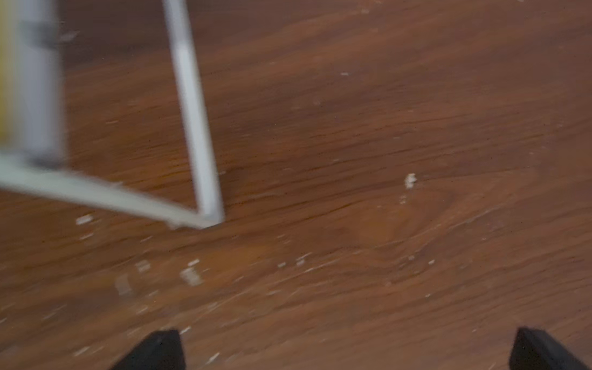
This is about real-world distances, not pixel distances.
[request] Could you work out the distance between pixel (486, 112) and pixel (431, 5)?
[reply] 3.9 inches.
[request] Could you work out the distance between pixel (451, 293) and pixel (54, 291)?
[reply] 10.2 inches.
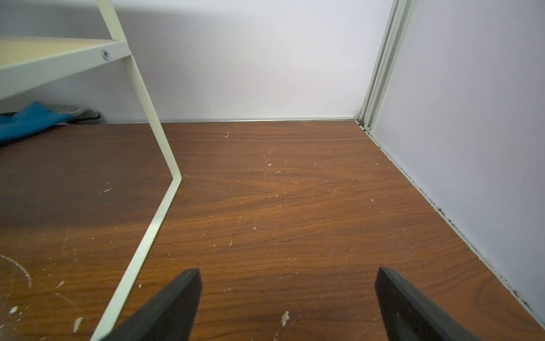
[request] Could you work out the distance between pixel (305, 211) and pixel (368, 126)?
[reply] 14.4 inches.
[request] Could you work out the distance between pixel (101, 178) and pixel (271, 237)?
[reply] 11.5 inches.
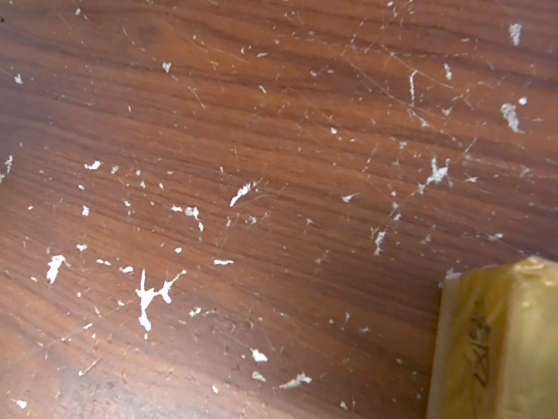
[request] Could you work out the distance between pixel (321, 287) and pixel (410, 81)?
[reply] 3.9 inches.
[request] Could you work out the distance between pixel (75, 341) and pixel (109, 45)?
[reply] 6.4 inches.
